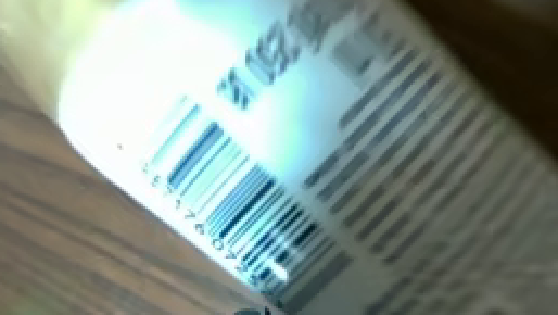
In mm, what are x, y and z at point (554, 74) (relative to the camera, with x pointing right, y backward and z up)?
(42, -106, 13)

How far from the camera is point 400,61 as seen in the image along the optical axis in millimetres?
78

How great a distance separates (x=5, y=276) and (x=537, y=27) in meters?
0.179

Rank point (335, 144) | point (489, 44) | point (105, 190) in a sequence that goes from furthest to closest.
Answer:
point (105, 190) > point (489, 44) > point (335, 144)

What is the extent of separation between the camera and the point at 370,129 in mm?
76

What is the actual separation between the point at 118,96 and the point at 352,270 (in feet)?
0.107

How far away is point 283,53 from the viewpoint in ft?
0.249

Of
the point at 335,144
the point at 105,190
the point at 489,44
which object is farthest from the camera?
the point at 105,190

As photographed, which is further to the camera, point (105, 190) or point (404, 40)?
point (105, 190)

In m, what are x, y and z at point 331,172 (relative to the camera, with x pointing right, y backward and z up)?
(0.006, -0.076, -0.001)

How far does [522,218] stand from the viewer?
0.261ft

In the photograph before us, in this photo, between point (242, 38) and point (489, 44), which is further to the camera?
point (489, 44)

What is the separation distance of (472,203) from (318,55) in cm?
2.3

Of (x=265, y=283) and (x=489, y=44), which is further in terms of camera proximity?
(x=489, y=44)

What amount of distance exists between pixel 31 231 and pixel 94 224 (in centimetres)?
2.8

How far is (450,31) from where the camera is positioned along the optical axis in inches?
4.36

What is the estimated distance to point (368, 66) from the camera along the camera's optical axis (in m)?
0.077

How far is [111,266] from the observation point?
0.188 metres

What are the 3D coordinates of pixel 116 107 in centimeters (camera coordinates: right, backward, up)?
(-1.9, -8.0, 0.6)

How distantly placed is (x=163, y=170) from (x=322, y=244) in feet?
0.064

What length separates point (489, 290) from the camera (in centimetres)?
7.8

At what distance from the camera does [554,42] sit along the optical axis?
4.07 inches

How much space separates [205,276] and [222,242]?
0.094 meters
